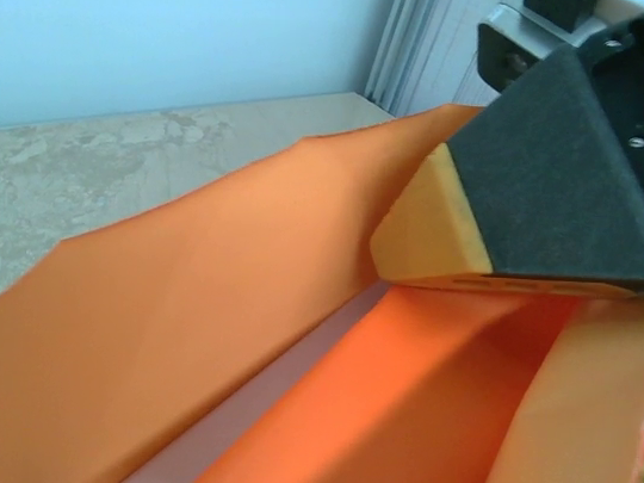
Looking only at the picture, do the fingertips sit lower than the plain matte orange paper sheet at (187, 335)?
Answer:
Yes.
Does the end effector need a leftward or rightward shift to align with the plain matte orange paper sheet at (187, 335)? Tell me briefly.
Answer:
Left, that's it.
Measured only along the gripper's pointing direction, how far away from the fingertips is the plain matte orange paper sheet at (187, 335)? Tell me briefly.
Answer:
Roughly 0.013 m.
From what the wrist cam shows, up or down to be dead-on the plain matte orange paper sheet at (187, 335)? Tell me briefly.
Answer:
Shift up.
